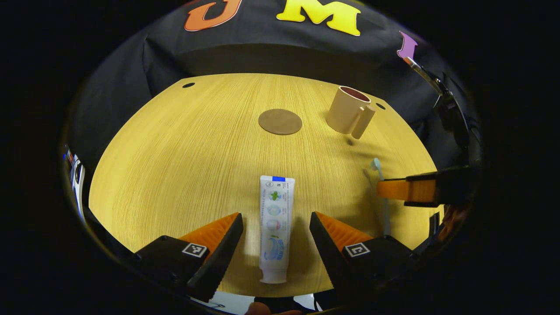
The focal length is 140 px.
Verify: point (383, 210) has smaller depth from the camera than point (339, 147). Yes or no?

yes

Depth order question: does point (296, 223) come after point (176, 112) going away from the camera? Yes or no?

no

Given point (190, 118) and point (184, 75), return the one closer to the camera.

point (190, 118)

